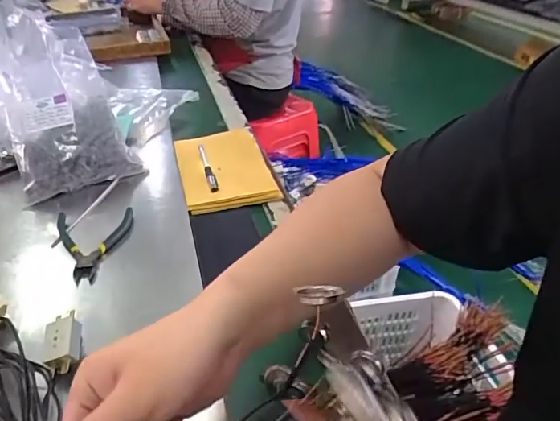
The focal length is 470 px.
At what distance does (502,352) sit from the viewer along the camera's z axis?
0.973 metres

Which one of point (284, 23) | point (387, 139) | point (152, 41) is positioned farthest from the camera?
point (387, 139)

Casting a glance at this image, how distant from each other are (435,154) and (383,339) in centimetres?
93.7

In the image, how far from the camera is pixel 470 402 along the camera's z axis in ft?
3.060

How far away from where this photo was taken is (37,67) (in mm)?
852

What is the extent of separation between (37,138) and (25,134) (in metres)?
0.017

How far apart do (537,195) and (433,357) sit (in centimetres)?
80.4

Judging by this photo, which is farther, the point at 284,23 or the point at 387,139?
the point at 387,139

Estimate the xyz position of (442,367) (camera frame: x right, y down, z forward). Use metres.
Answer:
(0.327, 0.324, 1.035)

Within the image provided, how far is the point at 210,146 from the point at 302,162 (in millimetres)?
638

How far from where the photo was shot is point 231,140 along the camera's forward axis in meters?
0.793

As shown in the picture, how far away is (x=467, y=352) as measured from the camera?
104.0 cm

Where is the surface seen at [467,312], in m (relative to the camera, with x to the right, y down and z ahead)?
(0.399, 0.224, 1.108)

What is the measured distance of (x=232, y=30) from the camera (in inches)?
51.64

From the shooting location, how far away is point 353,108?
2870 millimetres

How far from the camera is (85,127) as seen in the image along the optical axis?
619 millimetres

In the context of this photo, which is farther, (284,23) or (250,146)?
(284,23)

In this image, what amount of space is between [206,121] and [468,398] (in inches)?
28.59

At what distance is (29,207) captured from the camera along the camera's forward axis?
0.598 m

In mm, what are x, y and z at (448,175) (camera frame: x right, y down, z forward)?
(122, -26, 379)

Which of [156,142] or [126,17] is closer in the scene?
[156,142]

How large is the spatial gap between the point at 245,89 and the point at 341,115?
4.396 feet

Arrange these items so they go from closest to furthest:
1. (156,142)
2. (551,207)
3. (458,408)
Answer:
(551,207) → (156,142) → (458,408)
